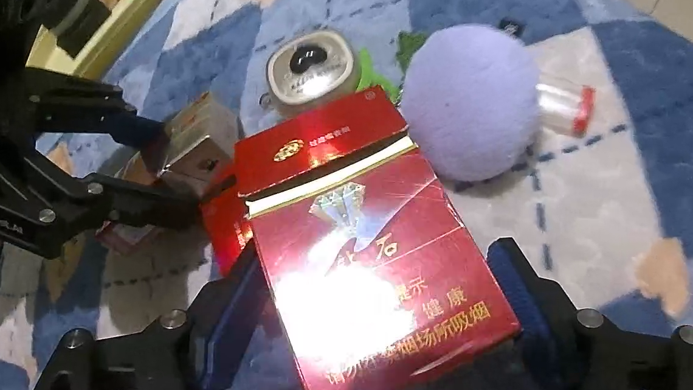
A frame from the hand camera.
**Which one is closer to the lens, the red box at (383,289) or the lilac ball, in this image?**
the red box

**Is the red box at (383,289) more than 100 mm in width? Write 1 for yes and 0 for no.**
0

